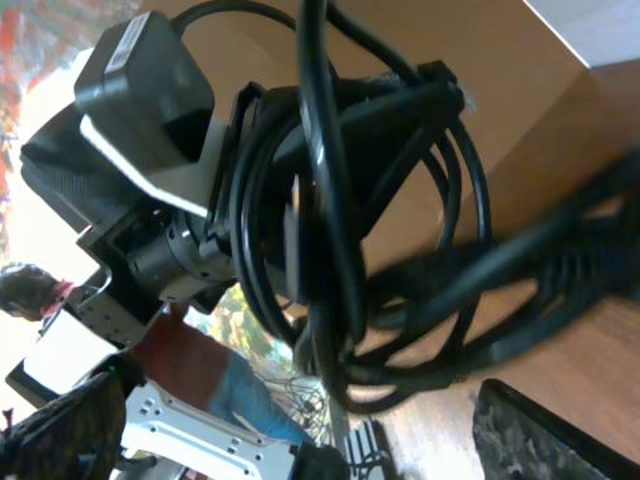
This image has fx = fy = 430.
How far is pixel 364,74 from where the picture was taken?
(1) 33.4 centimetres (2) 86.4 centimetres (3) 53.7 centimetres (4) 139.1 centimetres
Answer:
2
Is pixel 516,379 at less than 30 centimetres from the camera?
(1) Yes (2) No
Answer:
2
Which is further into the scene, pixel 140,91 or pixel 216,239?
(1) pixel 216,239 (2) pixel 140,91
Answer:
1
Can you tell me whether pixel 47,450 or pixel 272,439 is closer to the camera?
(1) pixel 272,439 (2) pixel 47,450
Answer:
2
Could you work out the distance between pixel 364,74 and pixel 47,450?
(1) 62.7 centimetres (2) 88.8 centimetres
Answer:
2
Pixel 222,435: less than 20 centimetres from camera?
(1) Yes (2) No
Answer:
2
